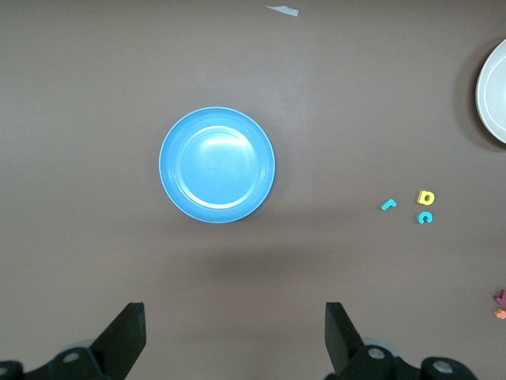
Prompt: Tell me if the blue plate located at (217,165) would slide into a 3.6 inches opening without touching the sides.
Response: No.

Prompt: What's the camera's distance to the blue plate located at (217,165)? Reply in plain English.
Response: The blue plate located at (217,165) appears at a camera distance of 21.3 inches.

